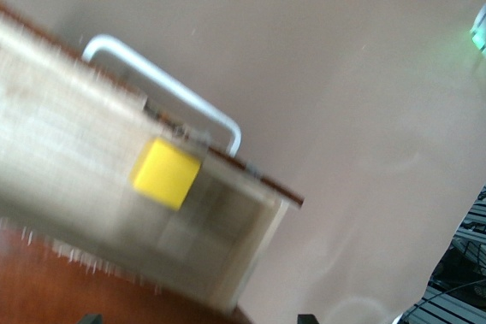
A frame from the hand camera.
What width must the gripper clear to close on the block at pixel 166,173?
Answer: Roughly 0.061 m.
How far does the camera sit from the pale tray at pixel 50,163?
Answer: Roughly 0.346 m.
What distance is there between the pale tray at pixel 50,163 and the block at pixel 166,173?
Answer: Roughly 0.126 m.
